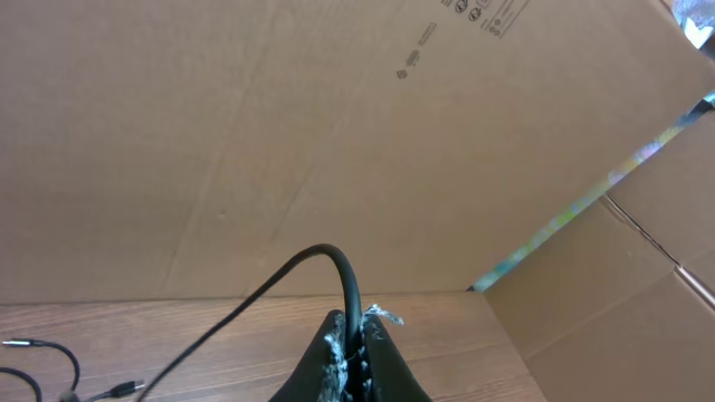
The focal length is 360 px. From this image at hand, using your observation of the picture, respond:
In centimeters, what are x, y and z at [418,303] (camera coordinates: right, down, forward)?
(15.7, 26.7, 95.7)

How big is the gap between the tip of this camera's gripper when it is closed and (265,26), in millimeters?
361

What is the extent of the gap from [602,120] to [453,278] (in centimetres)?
53.2

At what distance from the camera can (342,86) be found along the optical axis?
1.476 ft

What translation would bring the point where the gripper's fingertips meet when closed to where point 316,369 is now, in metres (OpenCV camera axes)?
(-0.006, -0.004, -0.031)

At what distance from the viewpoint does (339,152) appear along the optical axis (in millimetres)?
527

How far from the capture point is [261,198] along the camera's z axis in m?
0.545

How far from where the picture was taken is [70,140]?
0.390 metres

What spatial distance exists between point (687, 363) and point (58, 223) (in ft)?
3.637

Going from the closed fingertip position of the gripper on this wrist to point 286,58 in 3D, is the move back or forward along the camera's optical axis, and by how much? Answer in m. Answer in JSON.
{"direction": "forward", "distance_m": 0.307}

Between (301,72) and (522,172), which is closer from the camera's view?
(301,72)

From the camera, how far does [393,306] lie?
0.907m

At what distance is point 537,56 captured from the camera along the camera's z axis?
20.00 inches

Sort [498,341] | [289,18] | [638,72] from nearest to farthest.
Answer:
[289,18], [638,72], [498,341]

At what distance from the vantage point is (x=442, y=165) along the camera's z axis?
0.627 metres

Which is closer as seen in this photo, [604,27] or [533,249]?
[604,27]

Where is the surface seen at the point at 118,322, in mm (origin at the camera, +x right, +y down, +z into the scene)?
(-388, 195, 581)

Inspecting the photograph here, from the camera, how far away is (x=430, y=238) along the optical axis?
80.1cm

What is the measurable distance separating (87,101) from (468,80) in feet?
1.501

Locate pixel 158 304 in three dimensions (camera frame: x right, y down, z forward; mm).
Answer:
(-351, 179, 631)

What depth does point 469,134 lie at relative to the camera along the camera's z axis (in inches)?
23.11

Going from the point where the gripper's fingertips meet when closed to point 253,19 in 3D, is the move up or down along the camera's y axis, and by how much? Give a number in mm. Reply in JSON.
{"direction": "up", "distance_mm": 217}

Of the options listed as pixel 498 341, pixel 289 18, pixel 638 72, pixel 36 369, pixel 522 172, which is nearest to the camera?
pixel 289 18

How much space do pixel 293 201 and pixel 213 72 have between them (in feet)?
0.777

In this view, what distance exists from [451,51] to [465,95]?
0.261 feet

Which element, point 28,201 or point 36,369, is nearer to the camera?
point 28,201

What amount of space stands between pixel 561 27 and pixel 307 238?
502 millimetres
